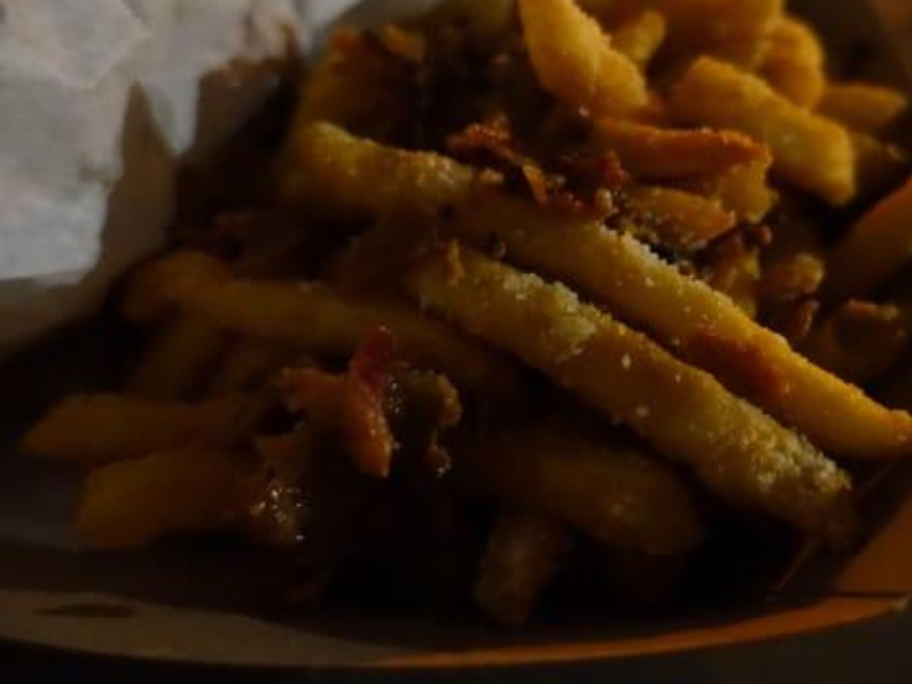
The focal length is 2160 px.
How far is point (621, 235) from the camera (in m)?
0.31
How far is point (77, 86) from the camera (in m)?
0.32
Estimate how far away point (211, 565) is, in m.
0.32
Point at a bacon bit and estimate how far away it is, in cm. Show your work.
Position in the image: (344, 413)
Edge pixels: (284, 370), (391, 456)
Apparent span = √((391 - 284)² + (456 - 370)²) = 137 px
Actual span ≈ 1.9 cm
Distance = focal length · actual span / apparent span = 2160 · 1.9 / 137 = 30.0 cm
